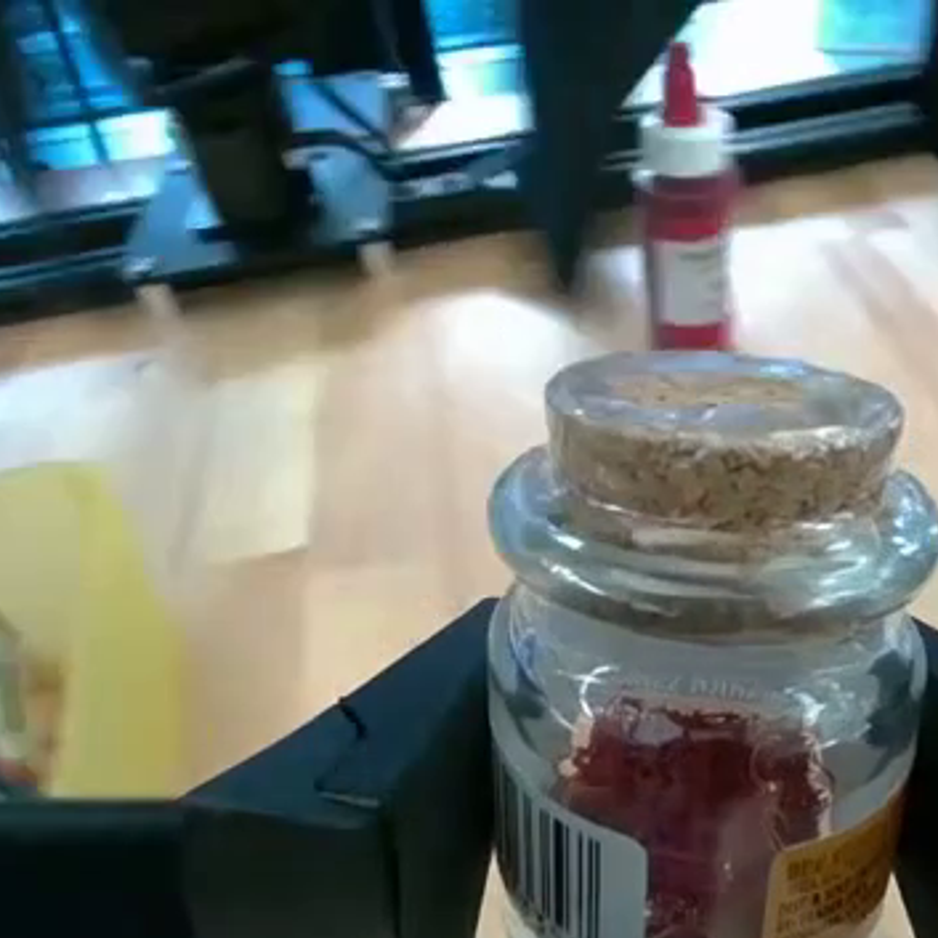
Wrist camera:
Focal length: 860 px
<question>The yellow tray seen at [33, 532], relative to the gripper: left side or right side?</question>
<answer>Left</answer>
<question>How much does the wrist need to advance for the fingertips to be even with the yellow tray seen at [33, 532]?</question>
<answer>Around 13.1 centimetres</answer>
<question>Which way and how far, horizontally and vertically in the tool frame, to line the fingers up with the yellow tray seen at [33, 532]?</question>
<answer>17.5 centimetres left and 4.2 centimetres down</answer>
